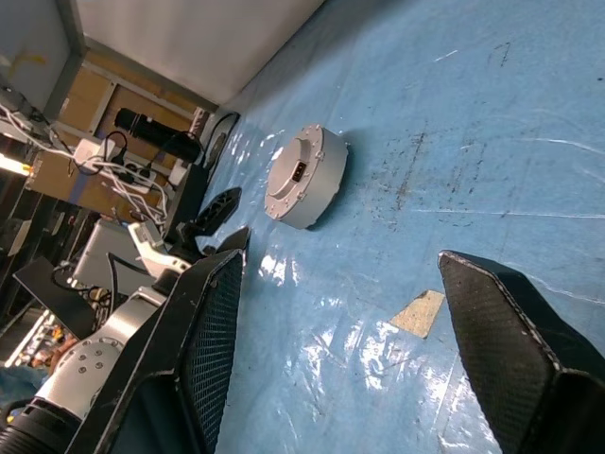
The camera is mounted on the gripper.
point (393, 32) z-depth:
34.8 cm.
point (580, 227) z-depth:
14.2 cm.
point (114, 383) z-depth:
6.0 cm.
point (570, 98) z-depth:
16.9 cm.
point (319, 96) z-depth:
45.4 cm.
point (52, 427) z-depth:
26.3 cm.
